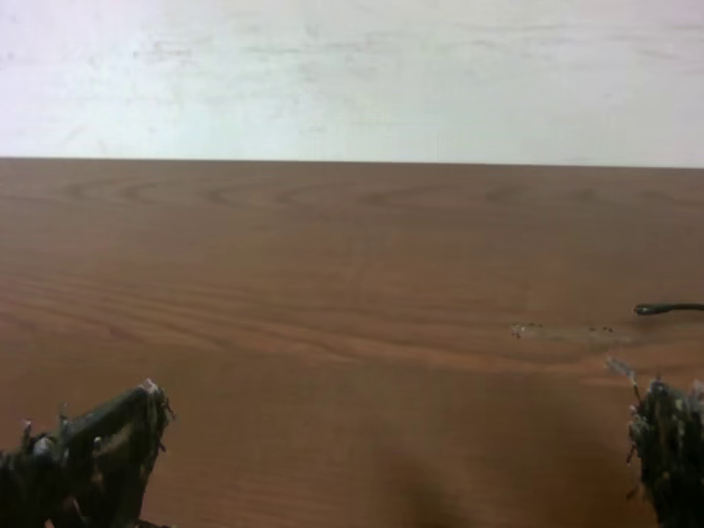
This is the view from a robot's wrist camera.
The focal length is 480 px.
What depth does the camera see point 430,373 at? 31.0 cm
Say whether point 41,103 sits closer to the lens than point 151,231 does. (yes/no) no
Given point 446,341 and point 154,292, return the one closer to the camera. point 446,341
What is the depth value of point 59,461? 7.0 cm
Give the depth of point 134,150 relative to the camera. 70.2 cm
